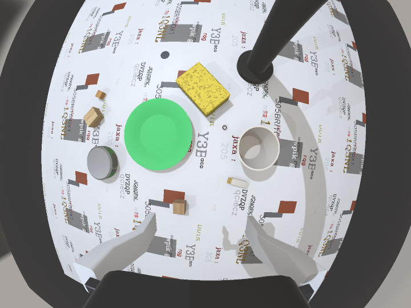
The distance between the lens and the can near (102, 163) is 348 mm.
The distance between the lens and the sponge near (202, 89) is 329 mm.
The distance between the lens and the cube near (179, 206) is 357 mm.
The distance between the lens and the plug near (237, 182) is 369 mm.
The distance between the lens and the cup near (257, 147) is 369 mm.
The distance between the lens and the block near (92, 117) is 347 mm.
